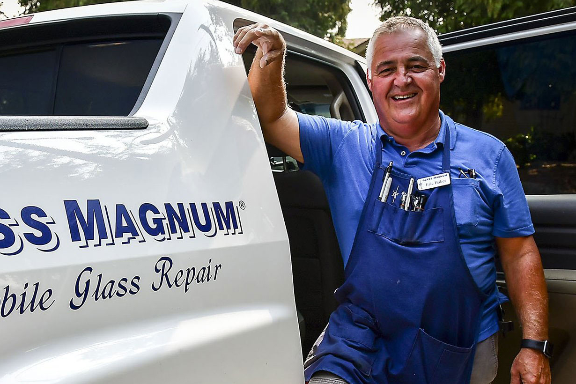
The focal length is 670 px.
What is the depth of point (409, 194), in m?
2.078
